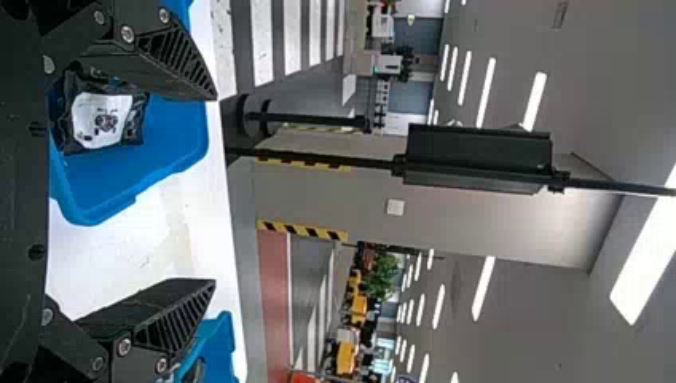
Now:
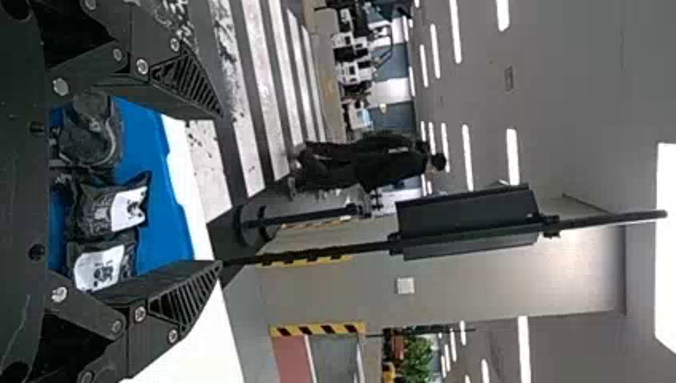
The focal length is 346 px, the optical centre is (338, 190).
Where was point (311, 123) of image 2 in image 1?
[332, 18]
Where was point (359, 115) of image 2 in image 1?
[383, 22]
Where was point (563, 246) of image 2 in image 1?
[558, 202]
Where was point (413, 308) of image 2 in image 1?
[398, 230]
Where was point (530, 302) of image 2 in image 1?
[507, 246]
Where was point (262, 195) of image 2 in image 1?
[269, 87]
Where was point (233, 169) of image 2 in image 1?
[243, 52]
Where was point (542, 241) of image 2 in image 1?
[543, 194]
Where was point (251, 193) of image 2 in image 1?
[258, 83]
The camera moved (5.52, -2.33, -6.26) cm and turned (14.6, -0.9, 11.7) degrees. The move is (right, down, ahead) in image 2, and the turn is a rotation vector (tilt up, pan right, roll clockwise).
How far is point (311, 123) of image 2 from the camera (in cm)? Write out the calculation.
Same point in image 1: (332, 18)
Lens distortion: small
Without the rotation = (332, 18) rotated by (-14.6, 0.9, -11.7) degrees = (314, 121)
Disparity in x = 314 − 311 = 3 px, too small to triangulate
Depth ≈ 574.7 cm
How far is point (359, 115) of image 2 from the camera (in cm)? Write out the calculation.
Same point in image 1: (383, 22)
Lens distortion: small
Without the rotation = (383, 22) rotated by (-14.6, 0.9, -11.7) degrees = (361, 115)
Disparity in x = 361 − 359 = 2 px, too small to triangulate
Depth ≈ 983.6 cm
